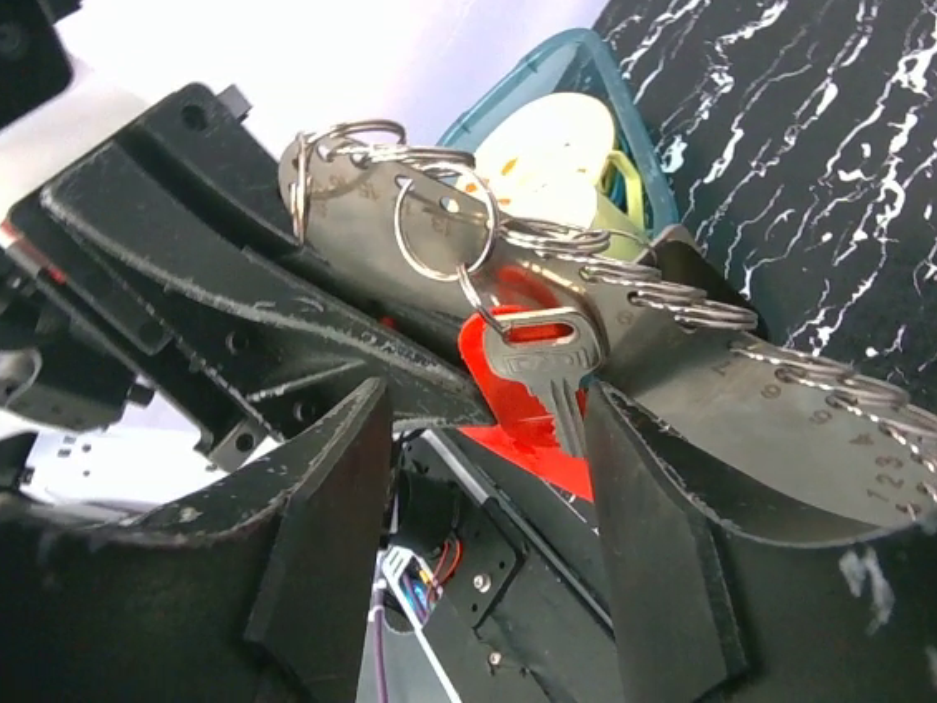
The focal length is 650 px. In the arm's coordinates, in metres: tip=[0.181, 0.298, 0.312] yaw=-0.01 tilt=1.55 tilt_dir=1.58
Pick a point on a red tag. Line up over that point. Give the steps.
Red tag: pixel (524, 433)
Going straight down, the gripper lands at: (499, 402)
Gap right in the image ≈ -0.007 m (as if seen from straight overhead; perspective puts the point's pixel right of the landing spot)
Gap up in the image ≈ 0.000 m
Image right, in the arm's axes = (cos(yaw), sin(yaw)) = (cos(-0.01), sin(-0.01)) = (1.000, -0.010)
Image up, in the arm's axes = (-sin(yaw), cos(yaw)) = (0.010, 1.000)
Move = gap right × image right + gap up × image up = -0.007 × (1.000, -0.010) + 0.000 × (0.010, 1.000) = (-0.007, 0.000) m
Goal = tip + move = (0.181, 0.298) + (-0.007, 0.000) = (0.174, 0.298) m
Distance to move = √((-0.007)² + 0.000²) = 0.007 m
Lined up to begin with (within 0.02 m)? 0.007 < 0.02, so yes
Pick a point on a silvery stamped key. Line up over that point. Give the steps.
Silvery stamped key: pixel (553, 367)
Going straight down, the gripper lands at: (499, 402)
Gap right in the image ≈ 0.021 m
Gap up in the image ≈ -0.002 m
Image right, in the arm's axes = (cos(yaw), sin(yaw)) = (cos(-0.01), sin(-0.01)) = (1.000, -0.010)
Image up, in the arm's axes = (-sin(yaw), cos(yaw)) = (0.010, 1.000)
Move = gap right × image right + gap up × image up = 0.021 × (1.000, -0.010) + (-0.002) × (0.010, 1.000) = (0.021, -0.002) m
Goal = tip + move = (0.181, 0.298) + (0.021, -0.002) = (0.202, 0.296) m
Distance to move = √(0.021² + (-0.002)²) = 0.021 m
Lined up to begin with (within 0.02 m)? 0.021 ≥ 0.02, so no
